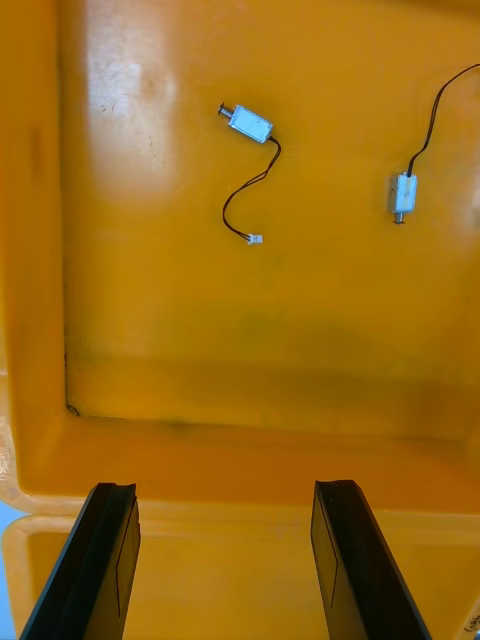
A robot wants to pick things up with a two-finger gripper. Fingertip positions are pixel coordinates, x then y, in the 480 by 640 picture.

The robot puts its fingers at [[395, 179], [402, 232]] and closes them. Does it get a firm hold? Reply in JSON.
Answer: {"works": false, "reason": "slips"}

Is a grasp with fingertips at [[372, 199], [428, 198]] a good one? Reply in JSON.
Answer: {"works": true}

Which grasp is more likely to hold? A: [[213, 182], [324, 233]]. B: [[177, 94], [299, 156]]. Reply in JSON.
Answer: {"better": "B", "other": "misses"}

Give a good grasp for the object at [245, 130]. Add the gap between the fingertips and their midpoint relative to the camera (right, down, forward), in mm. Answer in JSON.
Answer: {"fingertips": [[228, 151], [257, 89]], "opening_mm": 34, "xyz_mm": [7, -101, 208]}

